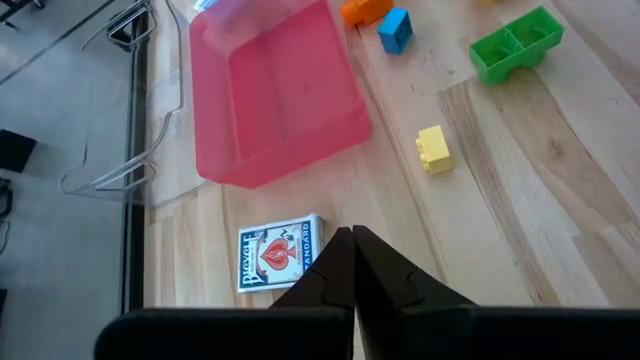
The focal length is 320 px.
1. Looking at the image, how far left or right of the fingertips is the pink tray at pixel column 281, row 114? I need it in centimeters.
left by 6.3 centimetres
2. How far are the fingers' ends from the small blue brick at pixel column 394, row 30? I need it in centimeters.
29.0 centimetres
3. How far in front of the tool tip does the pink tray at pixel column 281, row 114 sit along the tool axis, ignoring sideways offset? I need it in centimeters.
31.0 centimetres
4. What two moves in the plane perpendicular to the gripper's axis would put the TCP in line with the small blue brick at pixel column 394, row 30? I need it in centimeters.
right by 6.2 centimetres, up by 9.0 centimetres
